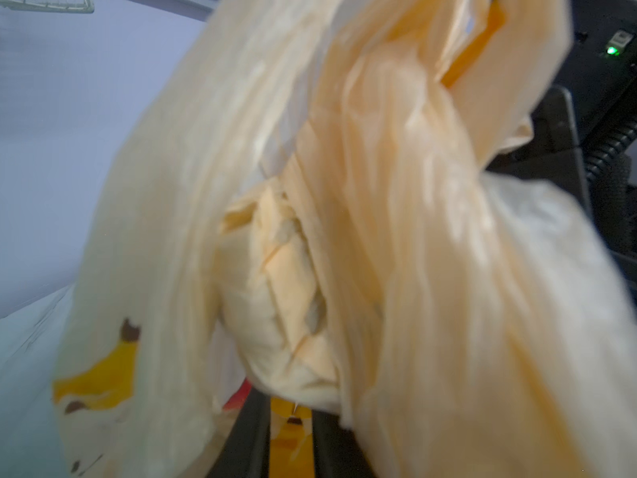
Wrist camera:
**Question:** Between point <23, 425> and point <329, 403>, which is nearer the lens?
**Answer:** point <329, 403>

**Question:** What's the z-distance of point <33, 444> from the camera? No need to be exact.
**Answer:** 22 cm

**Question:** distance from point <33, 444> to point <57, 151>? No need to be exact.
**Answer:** 32 cm

